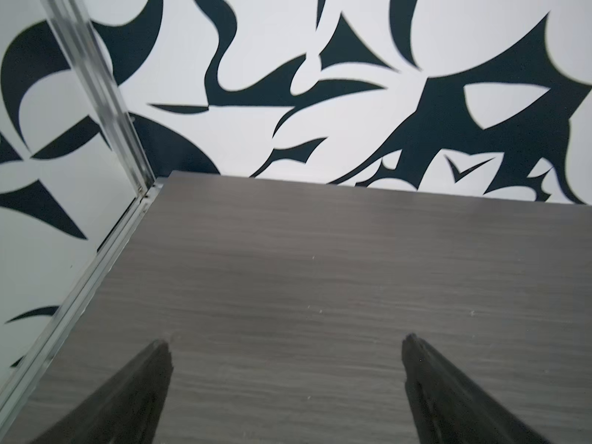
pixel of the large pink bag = not in view
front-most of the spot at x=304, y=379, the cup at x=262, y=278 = cup not visible
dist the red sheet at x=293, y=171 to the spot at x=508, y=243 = no red sheet visible
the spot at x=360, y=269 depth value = 35.0 centimeters
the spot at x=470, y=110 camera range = 40.4 centimeters
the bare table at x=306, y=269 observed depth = 34.2 centimeters
